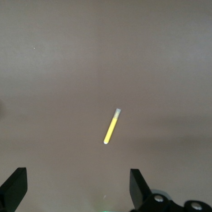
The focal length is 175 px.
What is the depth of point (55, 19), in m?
0.56
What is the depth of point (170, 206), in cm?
10.0
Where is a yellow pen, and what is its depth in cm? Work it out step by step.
Pixel: (111, 127)
Edge pixels: (105, 144), (119, 108)
Size in pixels = sqrt((119 - 105)**2 + (144 - 108)**2) = 39 px
True size ~ 13.5 cm
Depth = focal length * true size / size in pixels = 175 * 13.5 / 39 = 60.6 cm
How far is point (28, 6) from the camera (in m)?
0.56
